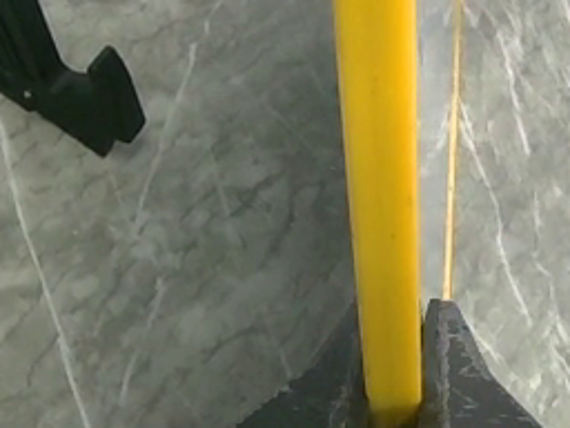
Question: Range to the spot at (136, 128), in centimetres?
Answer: 31.1 cm

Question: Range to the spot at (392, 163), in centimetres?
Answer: 7.8 cm

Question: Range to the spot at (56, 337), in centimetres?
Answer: 28.2 cm

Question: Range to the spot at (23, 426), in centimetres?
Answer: 26.6 cm

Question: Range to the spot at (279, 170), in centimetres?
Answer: 35.9 cm

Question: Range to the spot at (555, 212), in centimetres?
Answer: 45.3 cm

